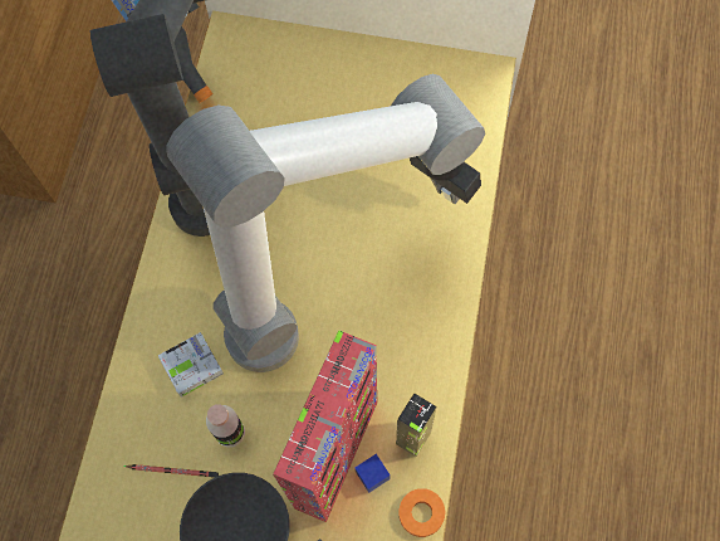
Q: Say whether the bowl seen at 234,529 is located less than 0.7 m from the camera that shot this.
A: Nope.
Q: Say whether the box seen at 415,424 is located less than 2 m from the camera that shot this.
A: Yep.
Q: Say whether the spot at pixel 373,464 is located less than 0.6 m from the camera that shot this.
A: Nope.
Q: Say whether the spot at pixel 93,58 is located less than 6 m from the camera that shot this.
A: Yep.
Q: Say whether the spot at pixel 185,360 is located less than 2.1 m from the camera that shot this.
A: Yep.
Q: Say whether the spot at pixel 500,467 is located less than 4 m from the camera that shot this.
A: Yep.
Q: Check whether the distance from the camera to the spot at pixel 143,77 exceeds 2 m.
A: Nope.
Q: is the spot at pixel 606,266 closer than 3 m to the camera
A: Yep.
